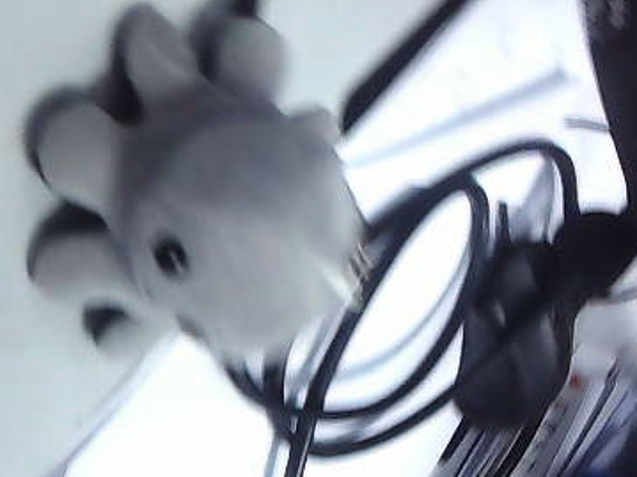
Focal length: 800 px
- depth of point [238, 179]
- About 16.8 centimeters.
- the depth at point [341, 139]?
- About 26.7 centimeters.
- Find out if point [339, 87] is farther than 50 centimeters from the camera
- No.
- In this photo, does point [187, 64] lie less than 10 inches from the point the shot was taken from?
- Yes.
